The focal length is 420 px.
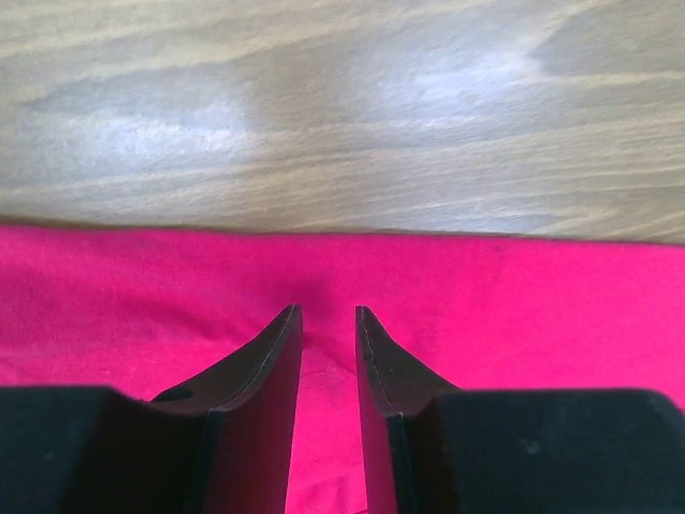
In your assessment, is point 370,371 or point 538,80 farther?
point 538,80

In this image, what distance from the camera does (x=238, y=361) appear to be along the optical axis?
3.67 inches

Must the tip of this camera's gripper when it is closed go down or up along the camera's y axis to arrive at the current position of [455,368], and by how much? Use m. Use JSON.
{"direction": "down", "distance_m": 0.035}

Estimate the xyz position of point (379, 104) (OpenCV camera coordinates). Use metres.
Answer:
(0.014, -0.063, 0.166)

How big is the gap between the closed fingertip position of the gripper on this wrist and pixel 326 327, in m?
0.045

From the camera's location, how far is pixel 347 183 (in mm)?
175

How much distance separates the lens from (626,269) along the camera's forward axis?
20.5 centimetres

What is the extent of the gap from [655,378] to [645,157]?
0.420 feet

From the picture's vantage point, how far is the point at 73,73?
148 mm

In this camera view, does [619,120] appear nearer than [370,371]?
No

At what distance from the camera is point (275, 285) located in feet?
0.602

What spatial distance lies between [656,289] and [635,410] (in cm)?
22.7

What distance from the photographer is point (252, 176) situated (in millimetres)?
168

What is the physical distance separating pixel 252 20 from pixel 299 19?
0.017 m

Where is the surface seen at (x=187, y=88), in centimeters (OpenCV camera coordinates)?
(-5.8, -6.4, 15.4)

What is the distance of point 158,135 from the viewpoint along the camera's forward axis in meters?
0.159

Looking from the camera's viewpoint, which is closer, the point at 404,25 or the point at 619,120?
the point at 404,25

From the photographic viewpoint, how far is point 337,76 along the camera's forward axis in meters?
0.160

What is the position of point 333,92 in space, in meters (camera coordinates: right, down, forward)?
(-0.005, -0.066, 0.162)

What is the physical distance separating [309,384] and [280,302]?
0.046m

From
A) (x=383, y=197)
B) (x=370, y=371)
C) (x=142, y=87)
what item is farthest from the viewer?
(x=383, y=197)

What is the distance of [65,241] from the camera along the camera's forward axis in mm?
166

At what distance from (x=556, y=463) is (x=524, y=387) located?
0.706 feet

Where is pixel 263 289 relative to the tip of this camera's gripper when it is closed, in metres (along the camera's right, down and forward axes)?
(-0.029, -0.007, 0.034)

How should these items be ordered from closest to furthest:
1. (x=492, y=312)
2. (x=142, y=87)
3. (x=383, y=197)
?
(x=142, y=87) < (x=383, y=197) < (x=492, y=312)

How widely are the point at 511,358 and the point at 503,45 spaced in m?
0.145

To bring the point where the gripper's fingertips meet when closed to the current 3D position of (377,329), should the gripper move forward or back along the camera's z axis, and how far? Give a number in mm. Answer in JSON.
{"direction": "back", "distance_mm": 32}
